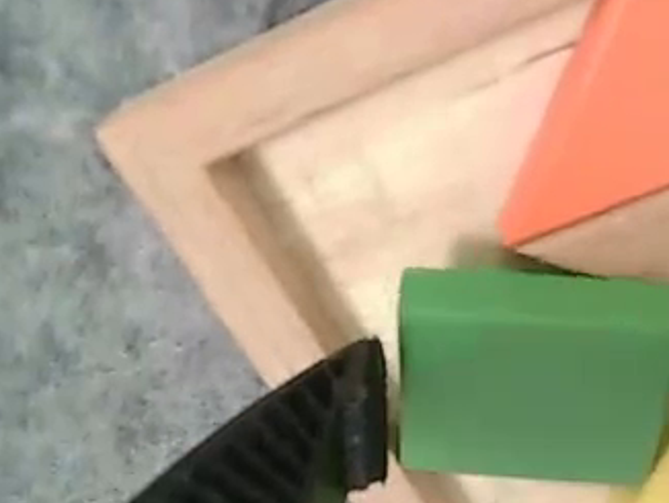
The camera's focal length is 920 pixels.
Operator: Checking: how far is pixel (423,419) from my camera right now, in centimeters? A rough figure will do. Number only.
Robot: 12
Operator: Guess how far the green square seen at (546,368) is from the lens. Use centimeters. A rough figure will do. Number only.
Robot: 11
Operator: Distance, pixel (37,288) to the green square seen at (546,368), in centimeters? A rough figure will do. Number only.
Robot: 7
